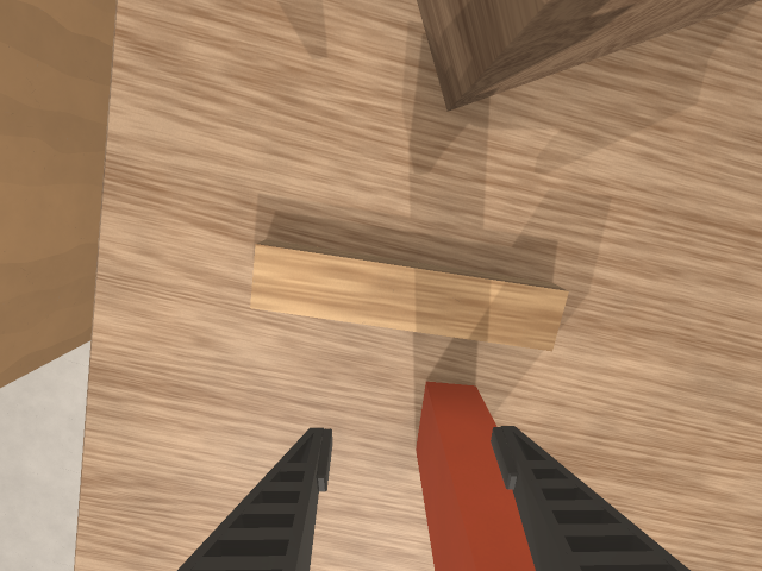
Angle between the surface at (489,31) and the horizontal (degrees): 90
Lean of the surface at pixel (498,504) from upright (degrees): 0
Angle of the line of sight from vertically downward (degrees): 14
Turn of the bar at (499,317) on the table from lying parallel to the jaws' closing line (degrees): 9
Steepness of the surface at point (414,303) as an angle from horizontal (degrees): 0
